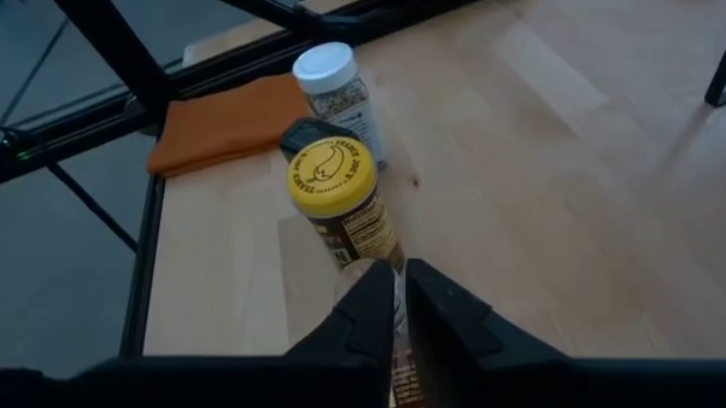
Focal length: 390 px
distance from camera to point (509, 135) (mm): 337
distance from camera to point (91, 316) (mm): 1315
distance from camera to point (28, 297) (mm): 1448
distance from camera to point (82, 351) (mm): 1235
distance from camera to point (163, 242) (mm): 365
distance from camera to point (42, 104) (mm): 2420
